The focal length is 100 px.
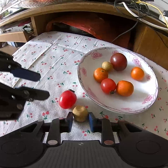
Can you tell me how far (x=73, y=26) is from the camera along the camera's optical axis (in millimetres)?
315

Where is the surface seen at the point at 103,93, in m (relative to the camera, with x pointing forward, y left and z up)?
(0.188, -0.039, -0.018)

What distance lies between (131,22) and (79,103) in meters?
0.50

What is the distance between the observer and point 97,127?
9.6 centimetres

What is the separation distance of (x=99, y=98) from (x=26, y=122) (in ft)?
0.50

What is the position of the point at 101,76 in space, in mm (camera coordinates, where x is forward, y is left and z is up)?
(189, -35, 15)

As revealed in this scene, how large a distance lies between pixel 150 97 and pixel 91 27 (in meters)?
0.29

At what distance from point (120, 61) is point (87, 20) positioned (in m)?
0.25

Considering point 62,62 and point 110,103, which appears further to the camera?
point 62,62

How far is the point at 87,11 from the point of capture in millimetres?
346

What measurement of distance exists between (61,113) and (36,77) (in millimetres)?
80

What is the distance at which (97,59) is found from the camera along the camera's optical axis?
0.774 feet

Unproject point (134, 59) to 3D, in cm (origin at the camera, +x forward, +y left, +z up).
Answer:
(22.9, -13.7, 6.8)

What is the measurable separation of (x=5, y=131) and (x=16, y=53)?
0.895ft

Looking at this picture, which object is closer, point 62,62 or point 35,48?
point 62,62

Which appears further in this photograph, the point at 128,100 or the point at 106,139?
the point at 128,100

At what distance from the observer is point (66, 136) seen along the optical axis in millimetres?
144

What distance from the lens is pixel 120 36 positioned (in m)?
0.37

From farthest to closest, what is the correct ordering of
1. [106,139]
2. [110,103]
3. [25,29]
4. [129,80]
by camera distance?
1. [25,29]
2. [129,80]
3. [110,103]
4. [106,139]

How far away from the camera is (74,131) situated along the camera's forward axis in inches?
5.92

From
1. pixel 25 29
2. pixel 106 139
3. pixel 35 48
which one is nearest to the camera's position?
pixel 106 139

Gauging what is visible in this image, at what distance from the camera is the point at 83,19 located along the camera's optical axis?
32.3 cm

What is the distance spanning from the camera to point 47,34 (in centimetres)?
35.0
